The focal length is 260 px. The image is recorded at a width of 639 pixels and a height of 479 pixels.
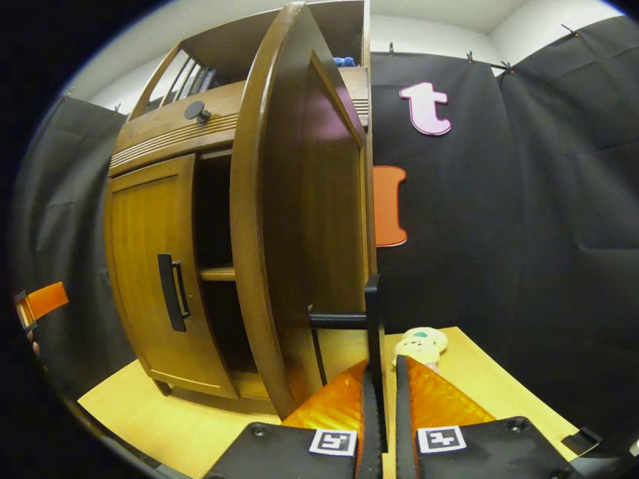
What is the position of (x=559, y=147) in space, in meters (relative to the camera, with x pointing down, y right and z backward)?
(-0.405, 0.821, -0.547)

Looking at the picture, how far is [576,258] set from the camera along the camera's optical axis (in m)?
0.50

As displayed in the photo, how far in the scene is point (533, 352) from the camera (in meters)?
0.62

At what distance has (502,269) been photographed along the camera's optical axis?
2.616 ft

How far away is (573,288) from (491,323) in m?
0.40

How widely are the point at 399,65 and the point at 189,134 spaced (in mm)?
984

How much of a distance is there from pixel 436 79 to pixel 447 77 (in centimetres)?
6.1

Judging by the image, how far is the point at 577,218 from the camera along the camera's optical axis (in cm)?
50.3

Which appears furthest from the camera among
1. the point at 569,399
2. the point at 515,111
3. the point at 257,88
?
the point at 515,111

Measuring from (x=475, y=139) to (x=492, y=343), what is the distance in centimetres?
98.6

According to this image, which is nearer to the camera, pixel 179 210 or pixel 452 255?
pixel 179 210

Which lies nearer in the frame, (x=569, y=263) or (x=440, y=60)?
(x=569, y=263)

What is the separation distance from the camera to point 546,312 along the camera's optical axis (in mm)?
602

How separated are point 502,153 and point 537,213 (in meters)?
0.32

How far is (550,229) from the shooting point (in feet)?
2.04

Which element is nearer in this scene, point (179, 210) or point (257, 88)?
point (257, 88)

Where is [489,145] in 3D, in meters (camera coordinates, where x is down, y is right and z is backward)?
(-0.451, 0.654, -0.793)

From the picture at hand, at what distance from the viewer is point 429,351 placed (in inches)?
23.22

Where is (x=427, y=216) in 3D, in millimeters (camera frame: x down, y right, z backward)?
(-101, 395, -871)

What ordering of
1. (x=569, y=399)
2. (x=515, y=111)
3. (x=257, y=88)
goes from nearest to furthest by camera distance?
(x=257, y=88) < (x=569, y=399) < (x=515, y=111)

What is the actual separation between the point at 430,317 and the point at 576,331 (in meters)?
0.58

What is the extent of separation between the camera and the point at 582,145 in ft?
1.44

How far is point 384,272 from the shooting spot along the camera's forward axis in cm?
92.0
